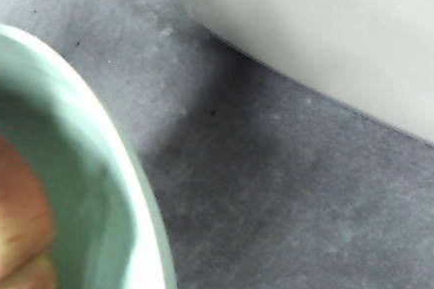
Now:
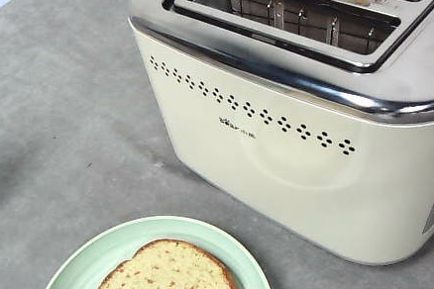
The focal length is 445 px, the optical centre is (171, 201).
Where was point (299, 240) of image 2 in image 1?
[380, 127]
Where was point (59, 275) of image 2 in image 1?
hidden
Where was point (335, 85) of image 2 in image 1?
out of view
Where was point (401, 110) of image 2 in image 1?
out of view
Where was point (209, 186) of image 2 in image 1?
[239, 56]
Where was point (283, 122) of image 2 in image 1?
out of view
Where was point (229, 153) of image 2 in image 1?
out of view
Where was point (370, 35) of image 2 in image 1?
out of view
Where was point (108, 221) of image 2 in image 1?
hidden
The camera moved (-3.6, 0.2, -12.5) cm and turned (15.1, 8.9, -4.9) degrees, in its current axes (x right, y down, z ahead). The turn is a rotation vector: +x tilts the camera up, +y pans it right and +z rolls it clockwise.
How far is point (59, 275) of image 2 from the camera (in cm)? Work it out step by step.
Match in image 1: hidden, so can't triangulate
Depth by eye ~ 39.5 cm
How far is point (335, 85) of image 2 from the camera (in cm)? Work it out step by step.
Match in image 1: out of view, so can't triangulate
Depth by eye ~ 23.5 cm
